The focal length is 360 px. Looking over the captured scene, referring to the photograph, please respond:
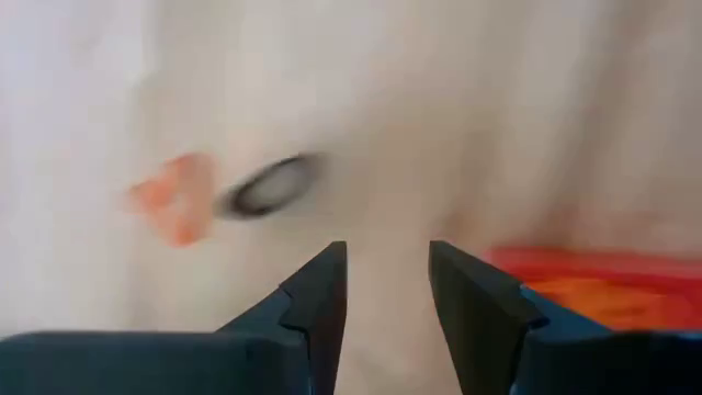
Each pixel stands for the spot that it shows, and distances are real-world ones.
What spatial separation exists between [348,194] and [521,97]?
0.11 meters

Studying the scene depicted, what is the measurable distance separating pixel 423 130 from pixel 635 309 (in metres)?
0.16

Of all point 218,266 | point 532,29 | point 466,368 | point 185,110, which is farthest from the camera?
point 218,266

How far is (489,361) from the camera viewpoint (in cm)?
6.9

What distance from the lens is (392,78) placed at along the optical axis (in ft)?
0.62

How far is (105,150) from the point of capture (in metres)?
0.21

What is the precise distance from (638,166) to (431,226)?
116 millimetres

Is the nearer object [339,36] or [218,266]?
[339,36]

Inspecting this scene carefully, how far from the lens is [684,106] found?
0.599ft

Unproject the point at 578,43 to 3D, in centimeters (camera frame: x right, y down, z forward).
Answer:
(11.5, -8.0, 17.9)

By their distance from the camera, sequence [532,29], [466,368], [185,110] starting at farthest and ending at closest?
[185,110]
[532,29]
[466,368]

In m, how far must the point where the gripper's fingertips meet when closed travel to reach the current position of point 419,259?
0.11

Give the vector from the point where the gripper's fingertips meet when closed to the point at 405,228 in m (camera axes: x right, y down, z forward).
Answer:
(0.020, -0.003, 0.101)

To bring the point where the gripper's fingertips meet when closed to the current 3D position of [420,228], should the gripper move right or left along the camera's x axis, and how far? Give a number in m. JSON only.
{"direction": "right", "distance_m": 0.029}

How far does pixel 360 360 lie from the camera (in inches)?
9.25

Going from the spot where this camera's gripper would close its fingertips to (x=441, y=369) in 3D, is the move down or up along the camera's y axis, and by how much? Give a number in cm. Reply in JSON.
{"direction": "down", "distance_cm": 9.1}

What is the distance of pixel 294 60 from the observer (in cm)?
19.2

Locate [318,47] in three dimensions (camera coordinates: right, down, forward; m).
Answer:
(-0.019, -0.082, 0.190)

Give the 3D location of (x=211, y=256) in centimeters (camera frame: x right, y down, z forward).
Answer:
(-9.0, 3.5, 22.5)

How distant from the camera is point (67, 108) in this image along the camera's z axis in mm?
208

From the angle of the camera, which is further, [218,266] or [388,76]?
[218,266]

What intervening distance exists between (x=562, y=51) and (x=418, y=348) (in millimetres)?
190

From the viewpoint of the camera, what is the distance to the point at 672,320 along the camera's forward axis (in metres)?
0.20

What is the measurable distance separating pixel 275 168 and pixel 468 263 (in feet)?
0.47

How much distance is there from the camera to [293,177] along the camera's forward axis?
208mm

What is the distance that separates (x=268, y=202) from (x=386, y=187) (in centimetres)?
7.1
